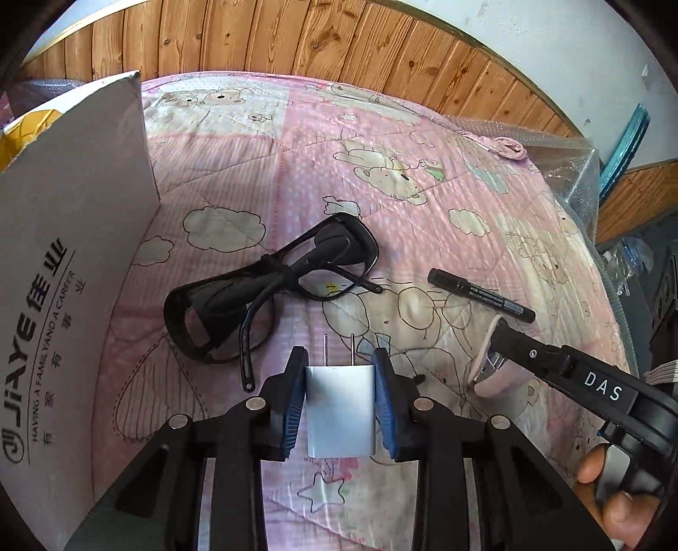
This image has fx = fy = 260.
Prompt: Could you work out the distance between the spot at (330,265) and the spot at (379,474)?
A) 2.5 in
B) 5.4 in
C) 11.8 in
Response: B) 5.4 in

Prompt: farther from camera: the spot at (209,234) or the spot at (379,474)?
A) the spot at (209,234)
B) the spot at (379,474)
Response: A) the spot at (209,234)

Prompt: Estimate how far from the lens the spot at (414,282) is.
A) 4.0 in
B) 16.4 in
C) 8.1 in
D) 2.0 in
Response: C) 8.1 in

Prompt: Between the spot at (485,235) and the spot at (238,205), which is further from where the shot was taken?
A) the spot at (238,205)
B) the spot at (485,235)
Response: B) the spot at (485,235)

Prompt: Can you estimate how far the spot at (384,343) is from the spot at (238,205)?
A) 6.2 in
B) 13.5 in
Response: A) 6.2 in

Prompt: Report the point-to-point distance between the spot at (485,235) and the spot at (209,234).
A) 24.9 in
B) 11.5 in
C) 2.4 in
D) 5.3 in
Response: B) 11.5 in

